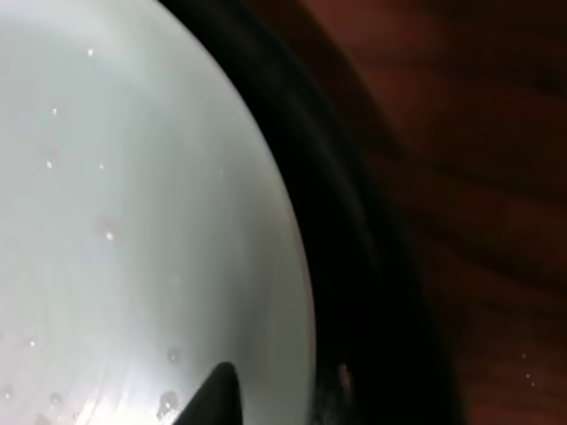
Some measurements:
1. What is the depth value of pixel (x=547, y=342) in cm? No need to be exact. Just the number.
12
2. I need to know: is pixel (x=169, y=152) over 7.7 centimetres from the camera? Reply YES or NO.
YES
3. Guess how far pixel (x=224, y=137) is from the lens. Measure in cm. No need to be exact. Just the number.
11
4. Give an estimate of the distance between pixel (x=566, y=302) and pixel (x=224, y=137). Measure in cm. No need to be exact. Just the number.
9
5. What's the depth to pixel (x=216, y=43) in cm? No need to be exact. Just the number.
11
